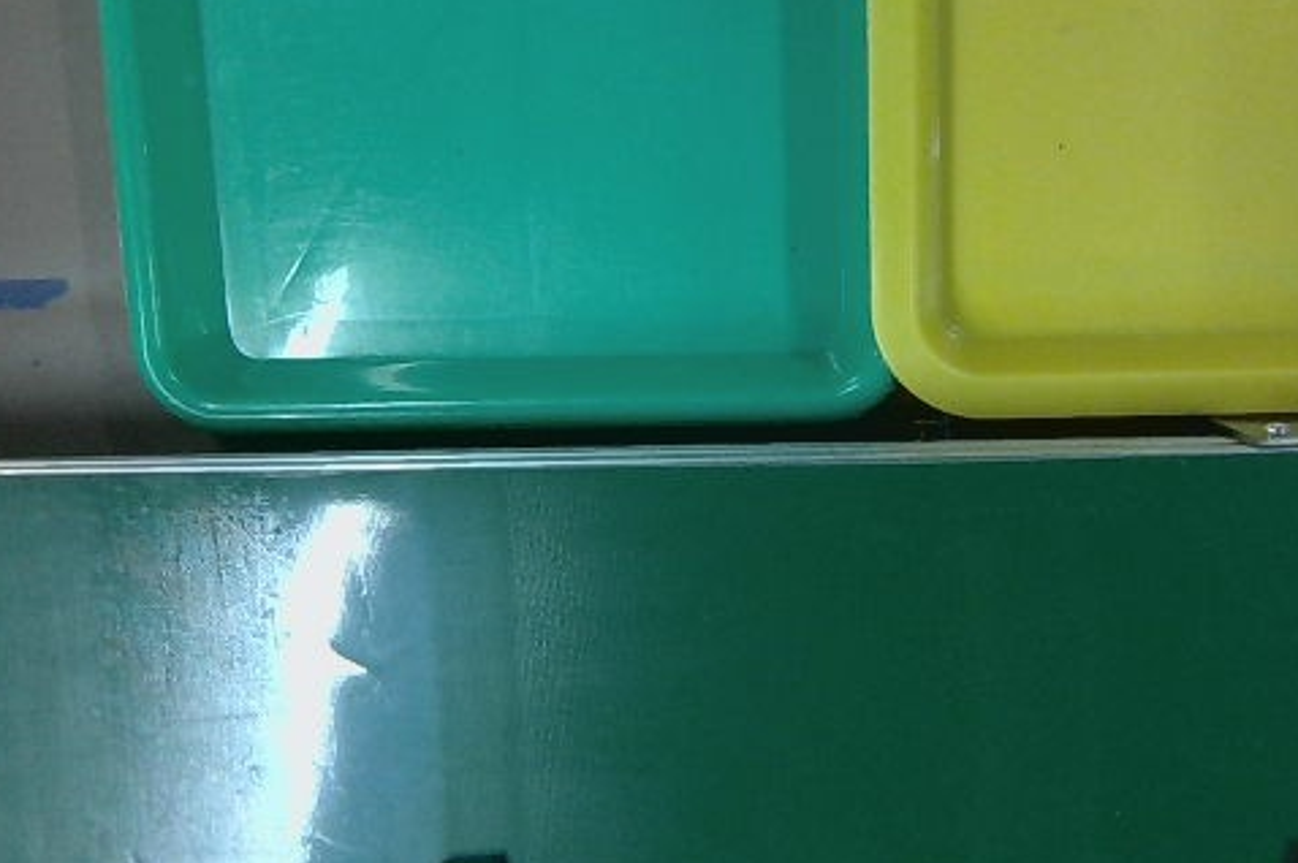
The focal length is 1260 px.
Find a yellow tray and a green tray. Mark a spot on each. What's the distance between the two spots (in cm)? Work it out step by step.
Yellow tray: pixel (1264, 66), depth: about 41.4 cm
Green tray: pixel (484, 55), depth: about 41.6 cm
Gap in the image plane: about 25.6 cm
Depth gap = 41.6 - 41.4 = 0.2 cm
Straight-line distance = sqrt(gap in the image plane^2 + depth gap^2) = sqrt(25.6^2 + 0.2^2) = 25.6 cm
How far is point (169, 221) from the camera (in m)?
0.411
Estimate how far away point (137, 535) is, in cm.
37.4
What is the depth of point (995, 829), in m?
0.386
